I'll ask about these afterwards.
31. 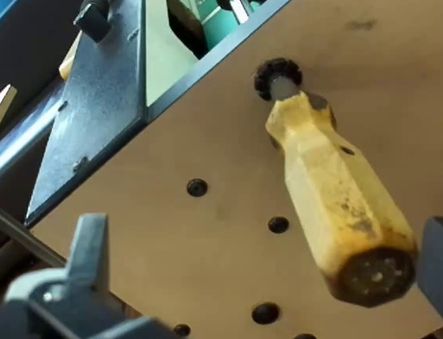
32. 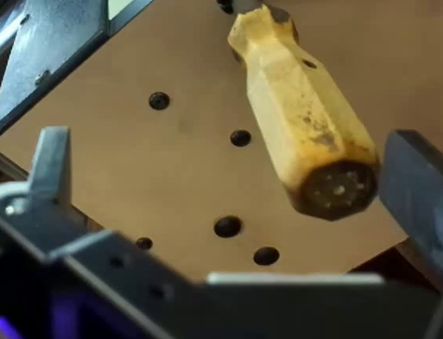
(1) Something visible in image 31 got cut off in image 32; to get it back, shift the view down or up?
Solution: Up.
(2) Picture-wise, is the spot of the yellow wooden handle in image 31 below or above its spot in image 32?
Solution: Below.
